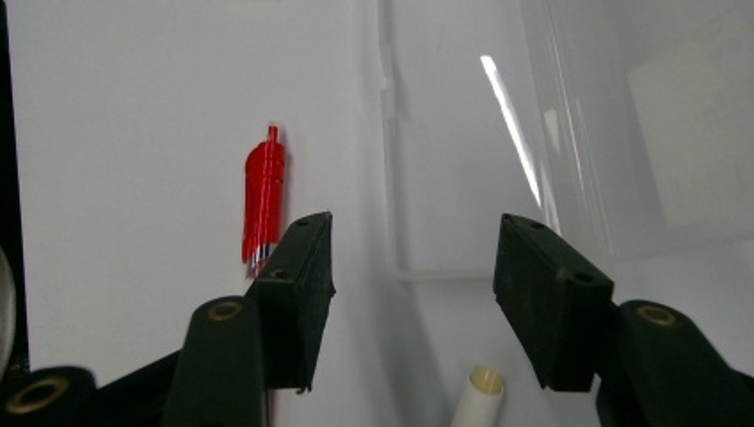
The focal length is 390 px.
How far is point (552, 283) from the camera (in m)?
0.074
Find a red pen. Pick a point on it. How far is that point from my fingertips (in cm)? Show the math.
Where the fingertips would meet: pixel (407, 235), depth: about 11.2 cm
Red pen: pixel (265, 162), depth: about 15.7 cm
Ahead = object depth - fingertip depth = 15.7 - 11.2 = 4.5 cm
Right of the fingertips: about -5.4 cm
Down from the fingertips: about -2.7 cm
Straight-line distance = sqrt(ahead^2 + right^2 + down^2) = sqrt(4.5^2 + (-5.4)^2 + (-2.7)^2) = 7.5 cm
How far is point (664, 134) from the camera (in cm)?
11.8
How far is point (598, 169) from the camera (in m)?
0.158
